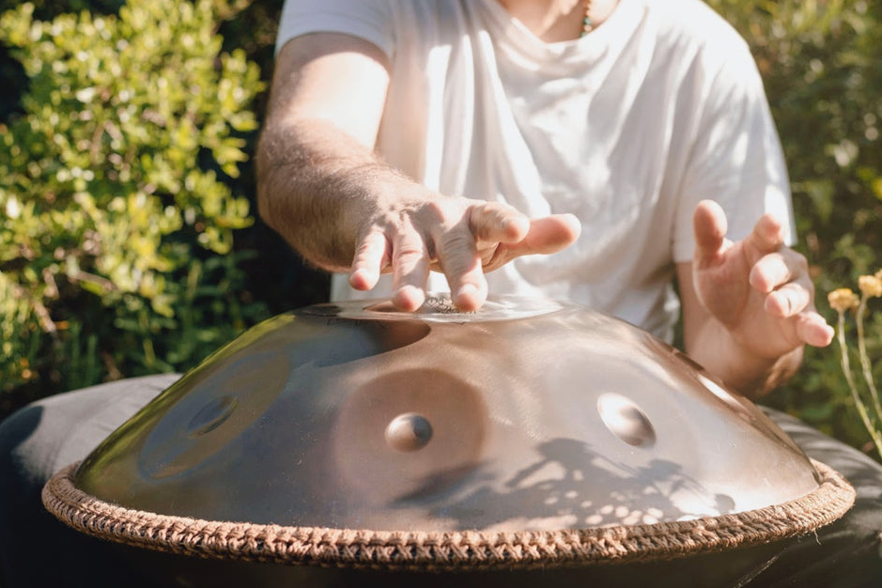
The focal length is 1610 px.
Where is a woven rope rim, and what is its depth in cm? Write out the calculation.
Pixel: (445, 541)
Endpoints: (67, 522), (854, 498)
Span in pixels = √((854 - 67)² + (522 - 498)²) = 787 px
Actual span ≈ 53.0 cm
Distance from the camera = focal length · actual span / span in pixels = 1610 · 53.0 / 787 = 108.4 cm
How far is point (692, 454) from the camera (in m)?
1.166
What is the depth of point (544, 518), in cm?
108.9
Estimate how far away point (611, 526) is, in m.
1.087
